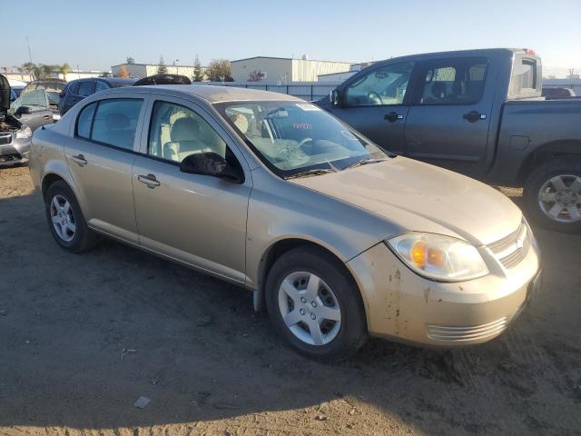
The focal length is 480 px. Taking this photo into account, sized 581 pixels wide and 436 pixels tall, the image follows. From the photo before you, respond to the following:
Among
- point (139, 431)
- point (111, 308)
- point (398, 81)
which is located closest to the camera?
point (139, 431)

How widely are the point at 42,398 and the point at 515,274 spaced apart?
279 cm

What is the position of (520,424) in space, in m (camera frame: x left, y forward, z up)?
(-1.19, 2.50, -1.07)

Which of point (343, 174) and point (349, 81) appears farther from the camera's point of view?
point (349, 81)

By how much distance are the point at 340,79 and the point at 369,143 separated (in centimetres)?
3093

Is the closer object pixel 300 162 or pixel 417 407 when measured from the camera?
pixel 417 407

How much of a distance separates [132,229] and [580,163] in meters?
4.46

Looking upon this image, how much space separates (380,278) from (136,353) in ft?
5.48

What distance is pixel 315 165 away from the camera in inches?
137

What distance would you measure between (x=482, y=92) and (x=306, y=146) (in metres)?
2.87

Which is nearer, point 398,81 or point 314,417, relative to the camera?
point 314,417

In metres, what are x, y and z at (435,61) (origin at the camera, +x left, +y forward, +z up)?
(-1.77, 5.89, 1.92)

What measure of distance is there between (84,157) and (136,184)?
2.82 ft

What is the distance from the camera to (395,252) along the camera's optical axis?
264cm

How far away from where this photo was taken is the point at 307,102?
4484 millimetres

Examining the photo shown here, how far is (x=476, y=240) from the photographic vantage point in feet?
9.00

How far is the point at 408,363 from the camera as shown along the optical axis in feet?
9.98

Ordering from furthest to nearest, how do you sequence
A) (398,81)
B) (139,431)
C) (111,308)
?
(398,81) → (111,308) → (139,431)

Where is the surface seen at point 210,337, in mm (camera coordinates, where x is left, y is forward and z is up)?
(560, 3354, -832)

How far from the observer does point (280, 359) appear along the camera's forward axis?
3.10m

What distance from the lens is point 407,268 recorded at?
261 centimetres

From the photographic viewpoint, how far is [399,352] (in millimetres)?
3158

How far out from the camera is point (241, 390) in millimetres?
2799
